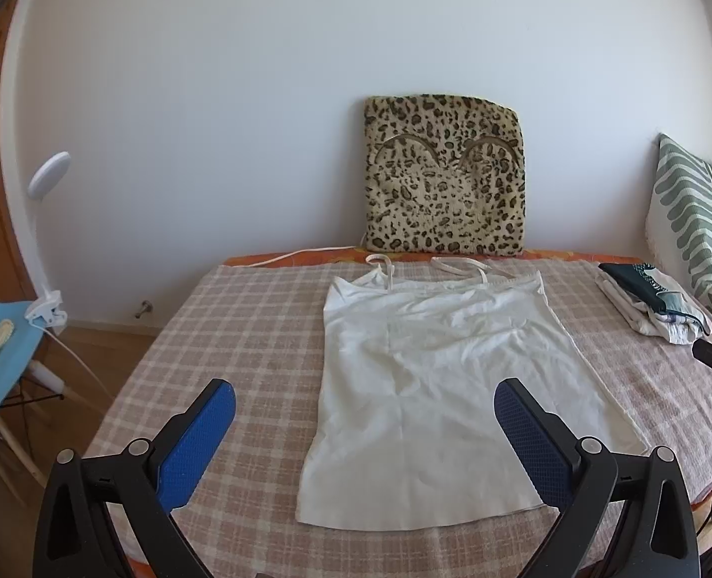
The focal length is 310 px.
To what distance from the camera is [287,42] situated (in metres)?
0.545

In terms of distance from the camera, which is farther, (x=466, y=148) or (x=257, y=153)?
(x=257, y=153)

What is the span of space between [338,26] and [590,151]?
2.376 feet

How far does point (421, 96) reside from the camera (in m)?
0.568

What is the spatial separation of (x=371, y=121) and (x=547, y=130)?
0.450 meters

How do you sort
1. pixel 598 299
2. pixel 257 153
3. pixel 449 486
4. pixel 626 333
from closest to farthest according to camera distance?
pixel 449 486
pixel 626 333
pixel 598 299
pixel 257 153

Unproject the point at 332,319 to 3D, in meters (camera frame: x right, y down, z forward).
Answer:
(-0.035, 0.045, 0.453)

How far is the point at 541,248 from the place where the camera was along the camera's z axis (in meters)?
0.741

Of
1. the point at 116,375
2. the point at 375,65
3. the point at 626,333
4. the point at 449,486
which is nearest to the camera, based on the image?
the point at 449,486

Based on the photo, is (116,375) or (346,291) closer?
(346,291)

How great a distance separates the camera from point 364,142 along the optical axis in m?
0.657

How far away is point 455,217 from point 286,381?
49.3 centimetres

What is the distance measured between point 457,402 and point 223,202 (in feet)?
2.398

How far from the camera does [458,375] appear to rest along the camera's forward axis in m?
0.346

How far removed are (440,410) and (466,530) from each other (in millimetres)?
137

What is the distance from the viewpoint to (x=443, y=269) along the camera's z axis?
58.7 cm

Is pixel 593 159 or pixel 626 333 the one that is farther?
pixel 593 159

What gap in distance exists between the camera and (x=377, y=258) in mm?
654

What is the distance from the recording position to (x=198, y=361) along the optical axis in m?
0.400

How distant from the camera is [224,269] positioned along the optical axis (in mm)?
662

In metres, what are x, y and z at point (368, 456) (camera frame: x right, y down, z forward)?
(0.010, 0.160, 0.264)

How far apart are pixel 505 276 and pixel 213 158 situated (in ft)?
2.444

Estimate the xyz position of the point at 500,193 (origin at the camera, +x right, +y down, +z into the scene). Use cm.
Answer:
(32.1, -21.5, 61.0)
